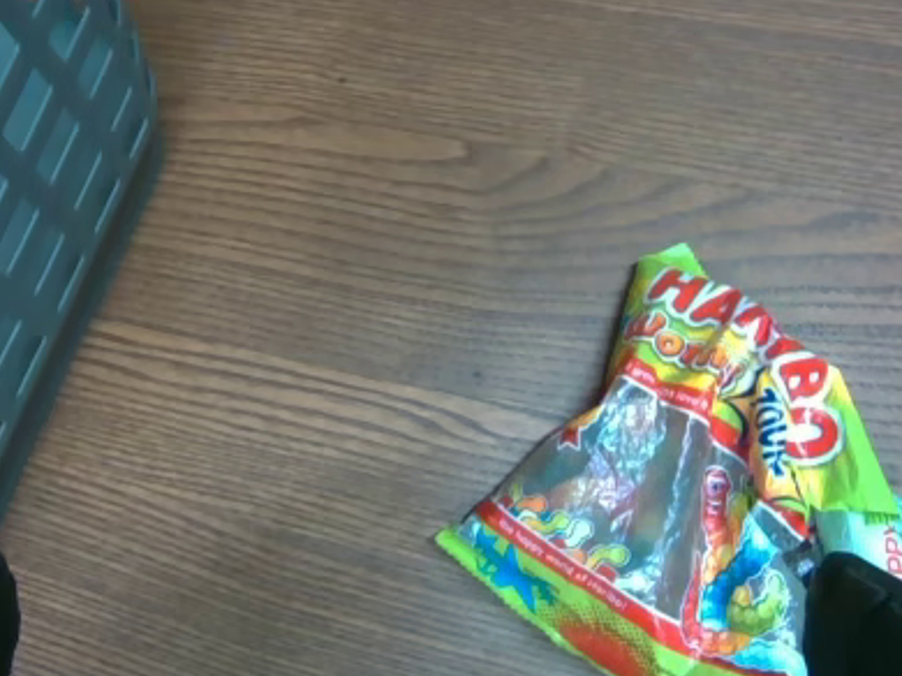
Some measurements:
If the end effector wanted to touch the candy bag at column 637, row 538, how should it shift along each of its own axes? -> 8.4 cm to the right, 11.2 cm down and 13.6 cm forward
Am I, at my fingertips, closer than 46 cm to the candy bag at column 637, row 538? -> yes
